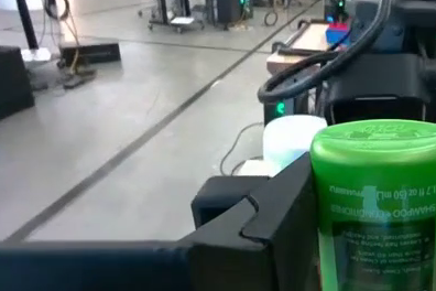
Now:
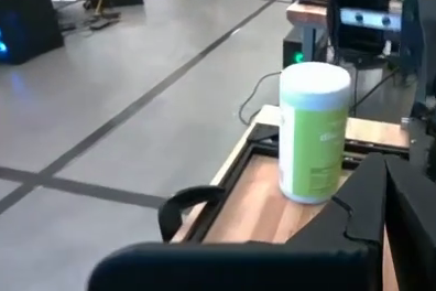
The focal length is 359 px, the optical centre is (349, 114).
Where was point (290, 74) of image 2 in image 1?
[274, 128]
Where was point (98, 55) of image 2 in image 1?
[71, 114]
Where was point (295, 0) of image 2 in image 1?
[275, 51]
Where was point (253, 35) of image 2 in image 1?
[233, 87]
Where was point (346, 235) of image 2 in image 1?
on the gripper
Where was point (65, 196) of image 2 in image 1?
hidden
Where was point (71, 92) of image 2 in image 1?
[39, 154]
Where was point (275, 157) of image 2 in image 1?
hidden
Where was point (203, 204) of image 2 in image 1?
hidden
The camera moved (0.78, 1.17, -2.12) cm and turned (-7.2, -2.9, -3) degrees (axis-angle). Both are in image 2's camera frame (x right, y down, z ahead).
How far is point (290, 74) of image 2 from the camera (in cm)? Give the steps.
Same point in image 1: (274, 128)
Lens distortion: small
With the camera's turn undone = (274, 128) rotated by (7.2, 2.9, 3) degrees = (293, 79)
Disparity in y = 79 - 74 = 5 px, too small to triangulate
Estimated depth ≈ 52.8 cm
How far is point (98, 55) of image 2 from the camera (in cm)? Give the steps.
Same point in image 1: (71, 114)
Lens distortion: small
With the camera's turn undone = (71, 114) rotated by (7.2, 2.9, 3) degrees = (98, 56)
Disparity in y = 56 - 55 = 1 px, too small to triangulate
Estimated depth ≈ 298.9 cm
